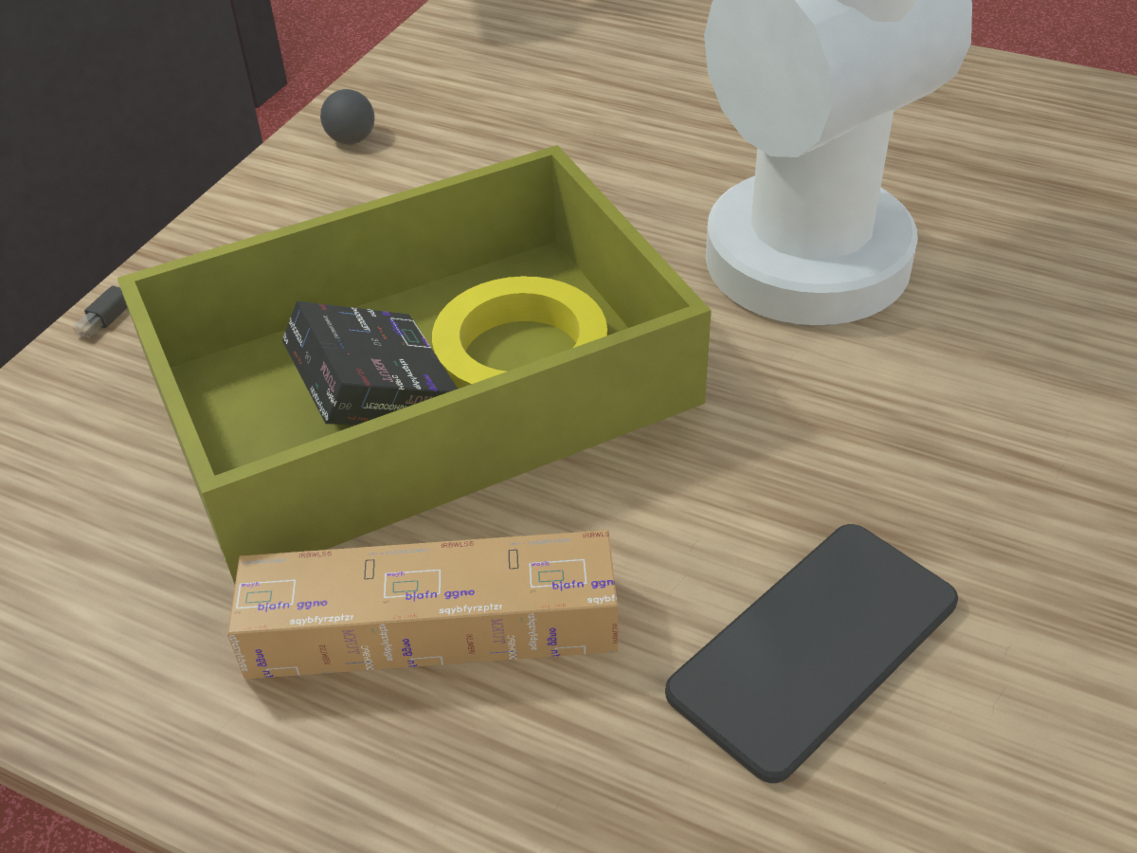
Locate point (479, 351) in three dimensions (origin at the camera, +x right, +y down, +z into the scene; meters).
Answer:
(-0.058, -0.049, 0.809)

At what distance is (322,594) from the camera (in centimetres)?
62.6

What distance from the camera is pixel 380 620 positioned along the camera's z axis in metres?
0.613

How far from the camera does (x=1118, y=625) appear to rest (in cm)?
64.7

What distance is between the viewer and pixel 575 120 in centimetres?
100.9

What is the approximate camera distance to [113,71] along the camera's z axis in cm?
130.5

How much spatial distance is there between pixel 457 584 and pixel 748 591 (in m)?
0.158

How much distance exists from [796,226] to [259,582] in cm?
40.5

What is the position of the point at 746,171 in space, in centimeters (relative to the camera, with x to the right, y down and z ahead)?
(13.6, -19.5, 95.1)

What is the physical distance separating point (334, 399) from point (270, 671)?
0.157 metres

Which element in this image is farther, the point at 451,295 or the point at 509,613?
the point at 451,295

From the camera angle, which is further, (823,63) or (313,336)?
(313,336)

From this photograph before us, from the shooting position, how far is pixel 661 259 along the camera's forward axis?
75.5cm

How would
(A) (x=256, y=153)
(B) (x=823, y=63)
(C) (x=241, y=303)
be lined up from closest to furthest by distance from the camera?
1. (B) (x=823, y=63)
2. (C) (x=241, y=303)
3. (A) (x=256, y=153)

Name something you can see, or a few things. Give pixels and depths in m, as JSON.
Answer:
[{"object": "phone", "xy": [810, 651], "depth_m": 0.631}, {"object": "box", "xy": [362, 361], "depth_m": 0.726}]

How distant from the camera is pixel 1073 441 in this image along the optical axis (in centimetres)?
74.0

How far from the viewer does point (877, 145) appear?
76.6cm

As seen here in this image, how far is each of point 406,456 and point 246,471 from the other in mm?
88
